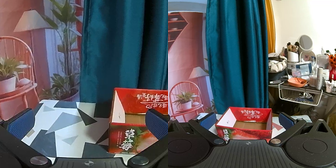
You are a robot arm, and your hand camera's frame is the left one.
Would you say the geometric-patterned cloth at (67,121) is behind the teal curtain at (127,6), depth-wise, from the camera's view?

yes

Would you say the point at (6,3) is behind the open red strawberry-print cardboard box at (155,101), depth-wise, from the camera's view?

yes

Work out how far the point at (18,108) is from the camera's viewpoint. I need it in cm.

107.7

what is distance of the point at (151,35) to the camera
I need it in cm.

63.5

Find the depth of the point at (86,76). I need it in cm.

73.8

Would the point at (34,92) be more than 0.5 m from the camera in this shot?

yes

